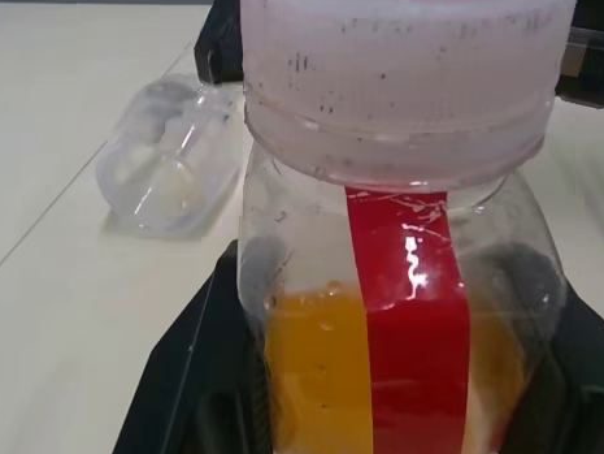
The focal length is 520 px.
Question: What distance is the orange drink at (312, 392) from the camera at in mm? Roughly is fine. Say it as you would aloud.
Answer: Sixty-three millimetres

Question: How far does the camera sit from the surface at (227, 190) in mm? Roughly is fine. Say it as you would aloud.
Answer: Three hundred five millimetres

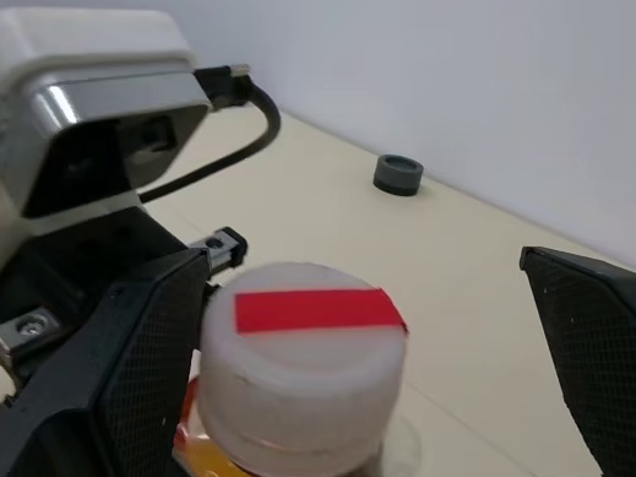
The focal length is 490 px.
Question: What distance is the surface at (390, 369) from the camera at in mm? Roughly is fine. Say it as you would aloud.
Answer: Ninety-four millimetres

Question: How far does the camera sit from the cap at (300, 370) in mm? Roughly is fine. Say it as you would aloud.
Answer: Eighty-eight millimetres

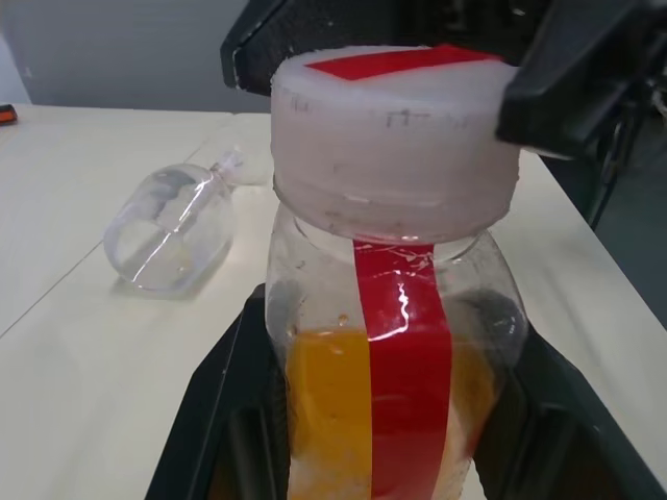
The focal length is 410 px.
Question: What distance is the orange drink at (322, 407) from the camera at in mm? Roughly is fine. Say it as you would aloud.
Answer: Sixty-one millimetres

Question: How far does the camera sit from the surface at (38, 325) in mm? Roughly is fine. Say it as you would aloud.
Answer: Two hundred forty-one millimetres

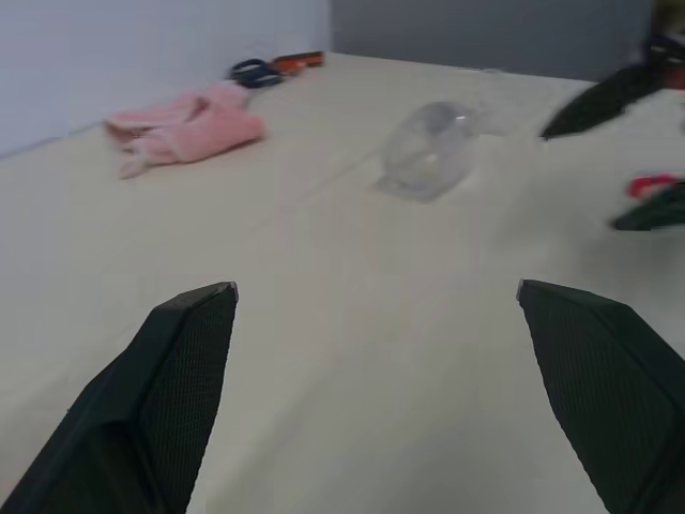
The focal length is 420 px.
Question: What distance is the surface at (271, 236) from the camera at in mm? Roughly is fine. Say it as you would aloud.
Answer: Three hundred thirty millimetres

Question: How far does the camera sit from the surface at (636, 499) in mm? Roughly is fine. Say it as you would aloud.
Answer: Sixty-four millimetres

